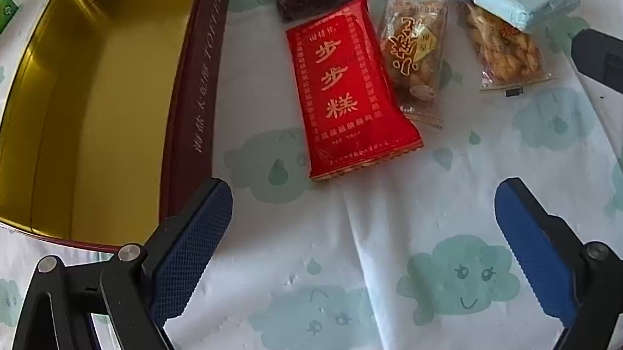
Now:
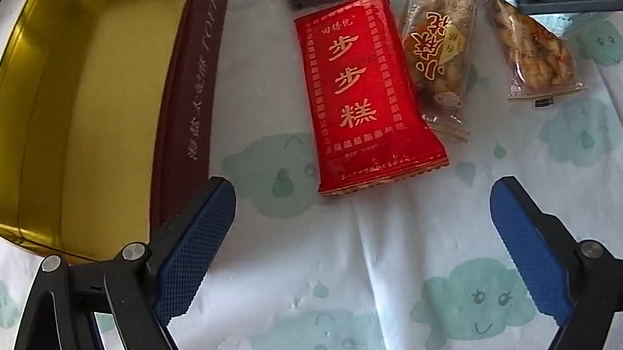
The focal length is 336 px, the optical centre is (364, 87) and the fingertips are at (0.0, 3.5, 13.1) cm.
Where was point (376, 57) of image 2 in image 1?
[356, 57]
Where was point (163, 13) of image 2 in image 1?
[168, 30]
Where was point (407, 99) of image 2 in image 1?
[383, 92]
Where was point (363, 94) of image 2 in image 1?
[345, 89]
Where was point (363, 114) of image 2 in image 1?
[346, 106]
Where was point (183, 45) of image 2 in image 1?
[188, 57]
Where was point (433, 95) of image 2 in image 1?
[409, 89]
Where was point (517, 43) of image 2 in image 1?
[485, 40]
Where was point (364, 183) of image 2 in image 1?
[349, 167]
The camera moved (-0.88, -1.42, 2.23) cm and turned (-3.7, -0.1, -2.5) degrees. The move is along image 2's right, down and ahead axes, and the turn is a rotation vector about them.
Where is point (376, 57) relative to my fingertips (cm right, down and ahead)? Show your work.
Match in image 1: (356, 57)
Lens distortion: small
With the camera's turn undone = (356, 57) rotated by (3.7, 0.1, 2.5) degrees = (358, 35)
Shift in y = 35 - 57 = -22 px
Pixels from centre = 35 - 87 = -52 px
Depth = (focal length × move down - pixels from centre × move ahead) / shift = (336 × (-1.42) - (-52) × 2.23) / (-22) = (-477.12 - (-115.96)) / (-22) = -361.16 / (-22) = 16.4 cm
Right of the camera = (x - centre x) × depth / focal length = (376 - 364) × 16.4 / 336 = 0.6 cm
Down from the camera = (y - centre y) × depth / focal length = (57 - 87) × 16.4 / 336 = -1.5 cm
Offset = (right, down, depth) - fingertips = (0.6, -1.5, 16.4) - (0.0, 3.5, 13.1) = (0.6, -5.0, 3.3) cm
If I closed now, would that point be between the fingertips? no
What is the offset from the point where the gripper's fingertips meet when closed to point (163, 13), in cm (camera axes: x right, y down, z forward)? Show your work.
Match in image 1: (168, 30)
Lens distortion: large, but it has little effect on this depth
With the camera's turn undone = (168, 30) rotated by (3.7, 0.1, 2.5) degrees = (169, -1)
Shift in y = -1 - 13 = -14 px
Pixels from centre = -1 - 87 = -88 px
Depth = (focal length × move down - pixels from centre × move ahead) / shift = (336 × (-1.42) - (-88) × 2.23) / (-14) = (-477.12 - (-196.24)) / (-14) = -280.88 / (-14) = 20.1 cm
Right of the camera ≈ -14.1 cm
Down from the camera ≈ -5.2 cm
Offset = (right, down, depth) - fingertips = (-14.1, -5.2, 20.1) - (0.0, 3.5, 13.1) = (-14.1, -8.7, 7.0) cm
If I closed now, would that point be between the fingertips? no
